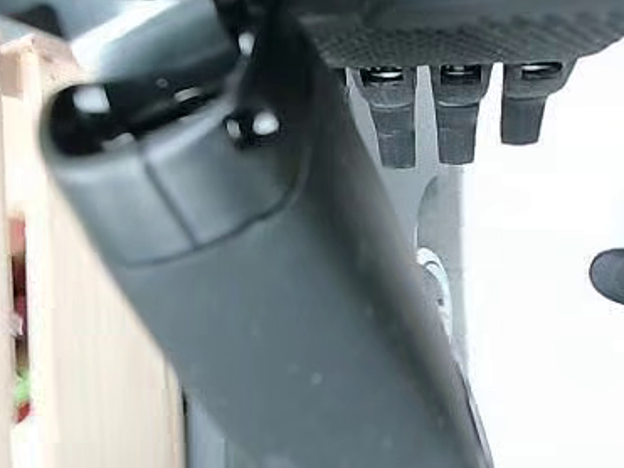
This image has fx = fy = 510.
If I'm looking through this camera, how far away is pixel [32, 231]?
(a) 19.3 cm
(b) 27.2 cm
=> (b) 27.2 cm
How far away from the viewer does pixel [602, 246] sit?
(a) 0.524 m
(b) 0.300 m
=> (a) 0.524 m
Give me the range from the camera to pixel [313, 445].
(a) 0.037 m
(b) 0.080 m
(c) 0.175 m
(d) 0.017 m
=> (b) 0.080 m
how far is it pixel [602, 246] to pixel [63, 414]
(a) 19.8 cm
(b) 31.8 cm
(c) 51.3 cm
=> (c) 51.3 cm
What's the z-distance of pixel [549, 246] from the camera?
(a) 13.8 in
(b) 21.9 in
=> (b) 21.9 in
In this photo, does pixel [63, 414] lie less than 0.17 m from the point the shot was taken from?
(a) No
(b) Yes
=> (a) No
